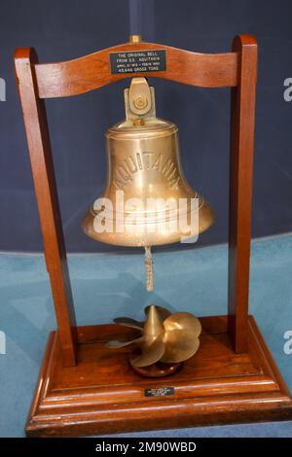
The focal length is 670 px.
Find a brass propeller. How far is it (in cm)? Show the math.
Location: (163, 336)
Edge pixels: (107, 343), (200, 333)
Apparent size = sqrt((200 - 107)^2 + (343 - 333)^2) = 94 px
Physical size: about 26.5 cm
Distance from the camera = focal length * physical size / apparent size = 670 * 26.5 / 94 = 188.9 cm
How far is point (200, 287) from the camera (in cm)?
251.7
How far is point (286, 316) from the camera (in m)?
2.272
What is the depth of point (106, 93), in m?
2.472
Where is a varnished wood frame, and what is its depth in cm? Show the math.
Location: (99, 76)
Edge pixels: (128, 44), (237, 350)
Apparent size = sqrt((237 - 128)^2 + (350 - 44)^2) = 325 px
Physical size: about 80.6 cm
Distance from the camera = focal length * physical size / apparent size = 670 * 80.6 / 325 = 166.2 cm
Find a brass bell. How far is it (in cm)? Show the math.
Location: (144, 182)
Edge pixels: (138, 77), (148, 287)
Apparent size = sqrt((148 - 138)^2 + (287 - 77)^2) = 210 px
Physical size: about 53.0 cm
Distance from the camera = focal length * physical size / apparent size = 670 * 53.0 / 210 = 169.1 cm
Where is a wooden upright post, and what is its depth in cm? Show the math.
Location: (242, 187)
Edge pixels: (237, 350), (245, 35)
Apparent size = sqrt((245 - 237)^2 + (350 - 35)^2) = 315 px
Physical size: about 82.0 cm
Distance from the camera = focal length * physical size / apparent size = 670 * 82.0 / 315 = 174.4 cm
